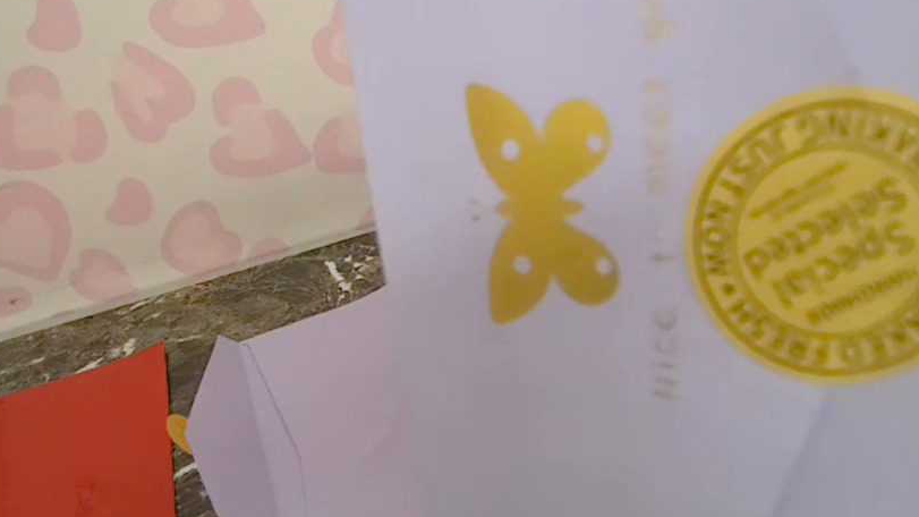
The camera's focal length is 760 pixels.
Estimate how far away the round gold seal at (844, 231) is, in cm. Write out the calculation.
Actual span ~ 2.4 cm
Edge pixels: (844, 90), (844, 383)
Span in pixels = 383 - 90 = 293 px
Distance from the camera = focal length * actual span / span in pixels = 760 * 2.4 / 293 = 6.2 cm
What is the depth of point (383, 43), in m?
0.080
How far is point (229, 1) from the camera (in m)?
0.499
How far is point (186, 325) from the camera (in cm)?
53.1
